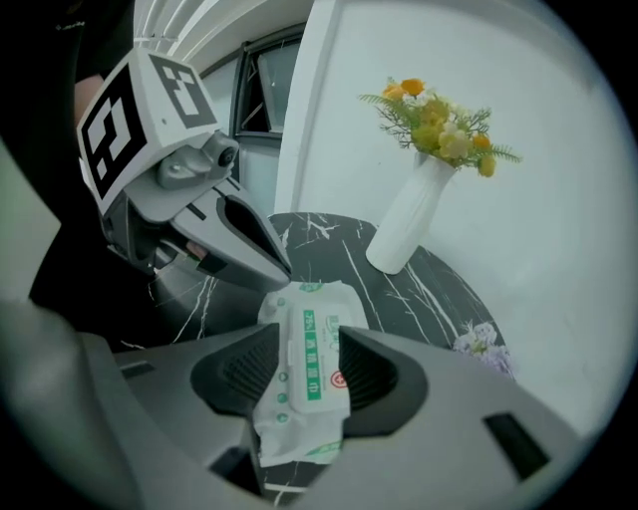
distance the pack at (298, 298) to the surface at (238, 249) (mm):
96
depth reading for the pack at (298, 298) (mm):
170
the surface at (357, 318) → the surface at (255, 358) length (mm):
126
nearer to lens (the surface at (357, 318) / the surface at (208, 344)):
surface at (208, 344)
